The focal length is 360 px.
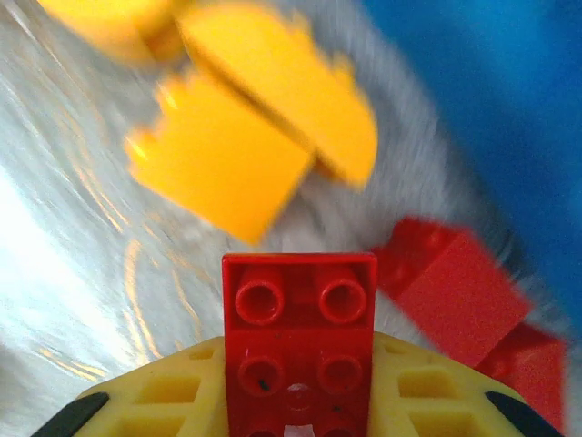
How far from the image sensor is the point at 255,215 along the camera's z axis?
0.097 meters

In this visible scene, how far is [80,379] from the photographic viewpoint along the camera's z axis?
0.126 meters

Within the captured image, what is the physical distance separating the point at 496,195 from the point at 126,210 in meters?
0.140

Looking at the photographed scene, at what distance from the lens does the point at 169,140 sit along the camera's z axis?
90 millimetres

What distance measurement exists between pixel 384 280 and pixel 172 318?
0.076 meters

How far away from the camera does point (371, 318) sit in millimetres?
72

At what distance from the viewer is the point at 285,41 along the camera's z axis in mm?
91

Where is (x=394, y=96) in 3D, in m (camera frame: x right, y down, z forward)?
(0.037, -0.045, 0.130)

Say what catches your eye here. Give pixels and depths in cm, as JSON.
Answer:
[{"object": "red brick", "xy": [300, 332], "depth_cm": 7.2}]

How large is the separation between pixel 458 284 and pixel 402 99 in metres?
0.068

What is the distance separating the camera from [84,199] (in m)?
0.118

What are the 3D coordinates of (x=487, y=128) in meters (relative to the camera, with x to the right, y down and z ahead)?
(0.075, -0.034, 0.134)

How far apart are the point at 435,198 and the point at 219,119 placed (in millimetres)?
90

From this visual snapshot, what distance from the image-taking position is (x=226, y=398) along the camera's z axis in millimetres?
62

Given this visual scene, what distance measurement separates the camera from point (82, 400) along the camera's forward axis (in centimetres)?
6.2

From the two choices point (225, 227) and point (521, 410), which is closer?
point (521, 410)

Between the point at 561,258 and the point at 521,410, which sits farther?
the point at 561,258

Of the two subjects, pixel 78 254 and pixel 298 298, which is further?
pixel 78 254
